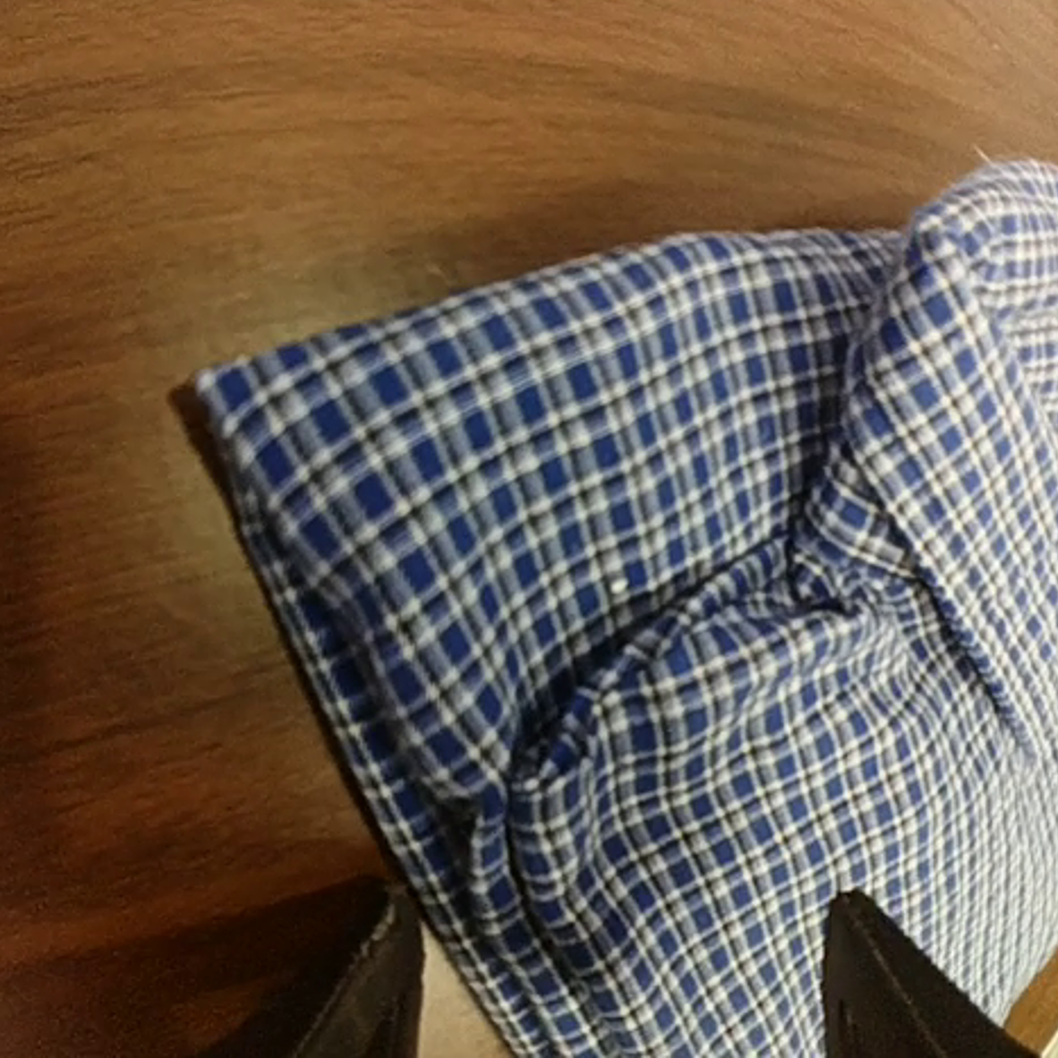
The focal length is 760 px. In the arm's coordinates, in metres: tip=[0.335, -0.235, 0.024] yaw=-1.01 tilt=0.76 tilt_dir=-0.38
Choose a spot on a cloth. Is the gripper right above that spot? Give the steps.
Cloth: at (696, 565)
Going straight down, the gripper lands at: (604, 921)
Offset right in the picture ≈ 0.019 m
Offset up in the picture ≈ 0.049 m
Picture right, in the arm's axes = (cos(yaw), sin(yaw)) = (cos(-1.01), sin(-1.01)) = (0.532, -0.847)
Picture up, in the arm's axes = (-sin(yaw), cos(yaw)) = (0.847, 0.532)
Move = offset right × picture right + offset up × picture up = 0.019 × (0.532, -0.847) + 0.049 × (0.847, 0.532) = (0.052, 0.010) m
Goal = tip + move = (0.335, -0.235) + (0.052, 0.010) = (0.387, -0.225) m
Length of the move = √(0.052² + 0.010²) = 0.053 m
Lined up (within 0.02 m)? 0.053 ≥ 0.02, so no
